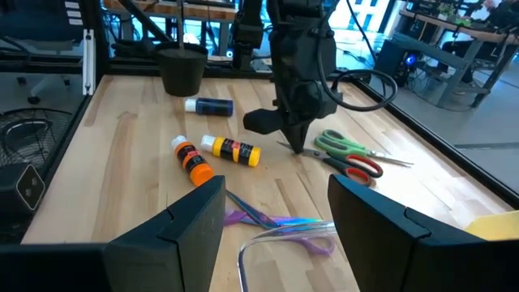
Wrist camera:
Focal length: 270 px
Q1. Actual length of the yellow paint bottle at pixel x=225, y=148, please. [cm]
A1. 10.5 cm

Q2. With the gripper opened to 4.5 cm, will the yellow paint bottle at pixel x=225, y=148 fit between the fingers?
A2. yes

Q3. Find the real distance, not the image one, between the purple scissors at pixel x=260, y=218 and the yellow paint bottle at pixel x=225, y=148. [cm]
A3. 13.6 cm

